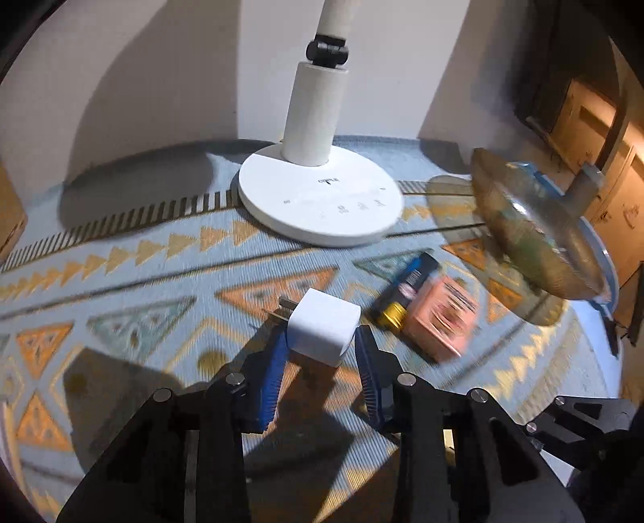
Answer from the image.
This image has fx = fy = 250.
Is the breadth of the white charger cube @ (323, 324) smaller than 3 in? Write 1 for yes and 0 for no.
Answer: 1
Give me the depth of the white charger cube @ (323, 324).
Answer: about 0.112 m
